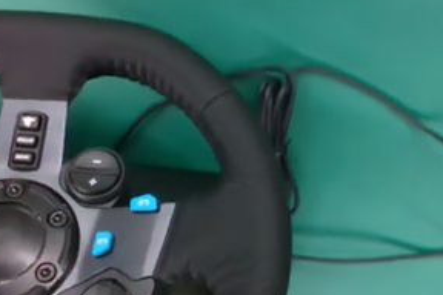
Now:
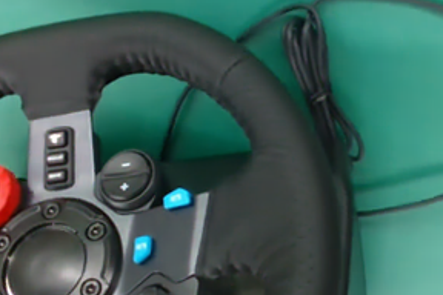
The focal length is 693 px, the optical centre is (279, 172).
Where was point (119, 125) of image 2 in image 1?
[79, 116]
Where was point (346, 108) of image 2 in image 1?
[293, 164]
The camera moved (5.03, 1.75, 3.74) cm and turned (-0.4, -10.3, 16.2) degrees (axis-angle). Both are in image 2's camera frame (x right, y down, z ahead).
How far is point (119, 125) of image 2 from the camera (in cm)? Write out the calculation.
Same point in image 1: (79, 116)
Lens distortion: small
With the camera's turn undone = (79, 116) rotated by (0.4, 10.3, -16.2) degrees = (199, 152)
Parallax in x = 199 - 119 = 80 px
Pixels from centre = 199 - 279 = -80 px
Depth = (focal length · move right - pixels from centre · move ahead) / parallax = (693 · 5.03 - (-80) · 3.74) / 80 = (3485.79 - (-299.2)) / 80 = 3784.99 / 80 = 47.3 cm
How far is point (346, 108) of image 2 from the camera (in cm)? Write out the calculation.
Same point in image 1: (293, 164)
Lens distortion: small
With the camera's turn undone = (293, 164) rotated by (0.4, 10.3, -16.2) degrees = (414, 138)
Parallax in x = 414 - 346 = 68 px
Pixels from centre = 414 - 279 = 135 px
Depth = (focal length · move right - pixels from centre · move ahead) / parallax = (693 · 5.03 - 135 · 3.74) / 68 = (3485.79 - 504.9) / 68 = 2980.89 / 68 = 43.8 cm
